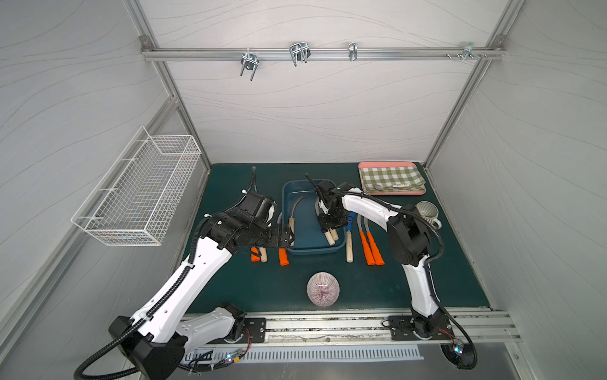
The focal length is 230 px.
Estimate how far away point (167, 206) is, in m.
0.63
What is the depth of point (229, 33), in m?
0.79
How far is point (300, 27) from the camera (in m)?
0.78
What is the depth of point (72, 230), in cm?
54.0
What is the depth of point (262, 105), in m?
0.99
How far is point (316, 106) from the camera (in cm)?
101.8
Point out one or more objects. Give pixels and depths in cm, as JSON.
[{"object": "aluminium front rail", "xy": [476, 325], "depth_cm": 77.8}, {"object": "metal clamp hook", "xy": [249, 60], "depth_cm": 81.2}, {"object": "slotted cable duct", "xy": [219, 356], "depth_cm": 70.9}, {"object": "metal bracket hook", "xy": [469, 51], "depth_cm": 77.9}, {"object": "blue plastic storage box", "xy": [299, 203], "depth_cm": 107.9}, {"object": "pink tray", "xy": [362, 165], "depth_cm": 124.0}]
